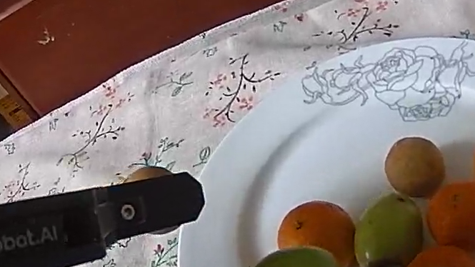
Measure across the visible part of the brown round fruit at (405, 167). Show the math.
Actual size ≈ 2.6 cm
Edge pixels: (383, 167), (445, 167)
Size in the image = 445 − 383 = 62 px
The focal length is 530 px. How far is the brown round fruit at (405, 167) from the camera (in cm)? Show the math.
Distance = focal length × actual size ÷ size in the image = 530 × 2.6 ÷ 62 = 22.2 cm
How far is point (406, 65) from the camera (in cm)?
28.0
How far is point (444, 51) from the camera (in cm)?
27.4
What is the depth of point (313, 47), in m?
0.326
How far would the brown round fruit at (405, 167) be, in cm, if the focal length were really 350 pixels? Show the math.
Distance = focal length × actual size ÷ size in the image = 350 × 2.6 ÷ 62 = 14.7 cm
